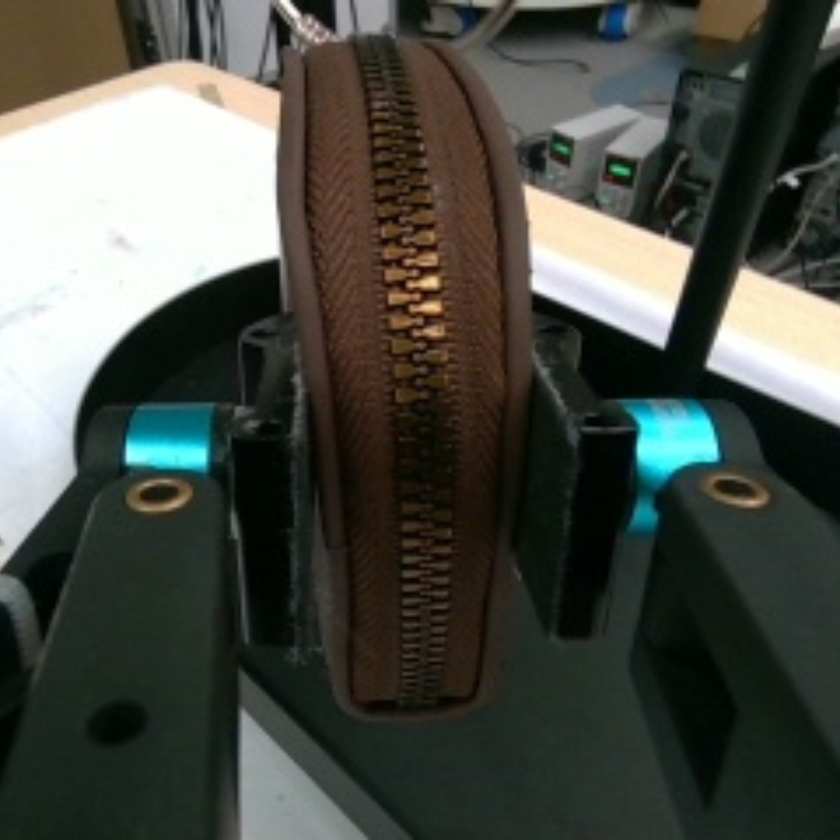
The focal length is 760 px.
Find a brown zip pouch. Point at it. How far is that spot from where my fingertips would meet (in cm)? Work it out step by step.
Where the fingertips would meet: at (402, 463), depth ≈ 11.2 cm
Brown zip pouch: at (397, 166), depth ≈ 9.2 cm
Ahead = object depth - fingertip depth = 9.2 - 11.2 = -2.0 cm
Right of the fingertips ≈ -0.2 cm
Down from the fingertips ≈ -3.7 cm
Distance = √(ahead² + right² + down²) = √((-2.0)² + (-0.2)² + (-3.7)²) = 4.2 cm
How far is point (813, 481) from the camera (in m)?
0.21
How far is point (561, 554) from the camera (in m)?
0.09
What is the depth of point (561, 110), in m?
2.09
